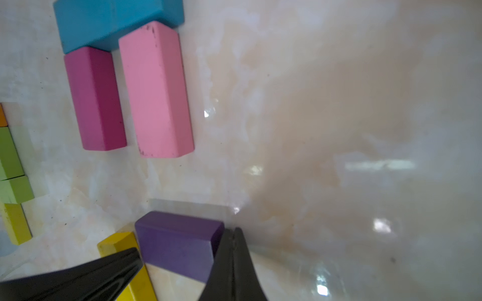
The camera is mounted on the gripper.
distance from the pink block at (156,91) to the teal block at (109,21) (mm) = 47
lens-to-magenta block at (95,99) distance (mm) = 105
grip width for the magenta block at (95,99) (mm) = 31
